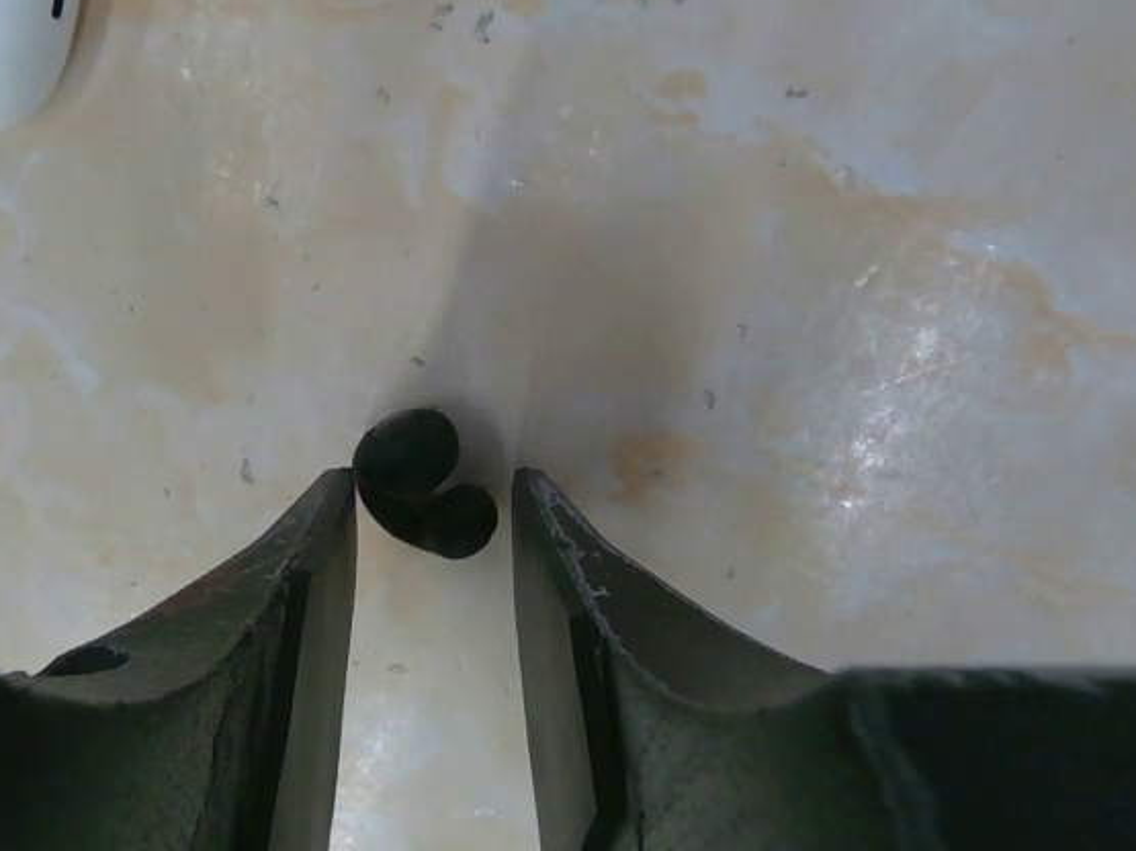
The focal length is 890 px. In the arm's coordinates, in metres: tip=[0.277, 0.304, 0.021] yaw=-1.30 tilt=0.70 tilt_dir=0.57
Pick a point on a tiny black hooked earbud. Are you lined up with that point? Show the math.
Tiny black hooked earbud: pixel (406, 451)
Spot straight below the gripper: (437, 485)
Offset right in the image ≈ -0.005 m
Offset up in the image ≈ 0.007 m
Image right, in the arm's axes = (cos(yaw), sin(yaw)) = (cos(-1.30), sin(-1.30)) = (0.267, -0.964)
Image up, in the arm's axes = (-sin(yaw), cos(yaw)) = (0.964, 0.267)
Move = offset right · image right + offset up · image up = -0.005 · (0.267, -0.964) + 0.007 · (0.964, 0.267) = (0.005, 0.007) m
Goal = tip + move = (0.277, 0.304) + (0.005, 0.007) = (0.282, 0.311) m
Length of the move = √(0.005² + 0.007²) = 0.009 m
Lined up (within 0.02 m)? 0.009 < 0.02, so yes
